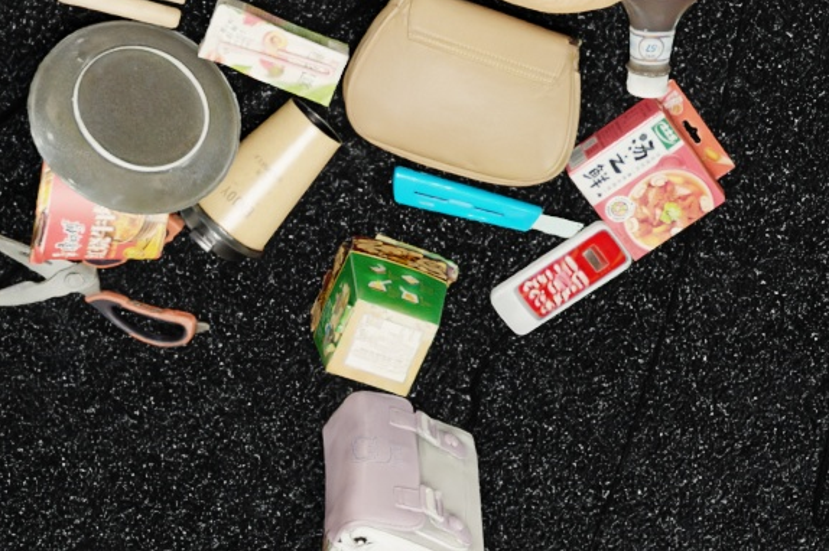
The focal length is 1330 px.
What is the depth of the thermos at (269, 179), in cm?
117.0
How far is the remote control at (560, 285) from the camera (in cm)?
126.1
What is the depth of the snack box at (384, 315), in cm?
121.3
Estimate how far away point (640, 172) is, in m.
1.196
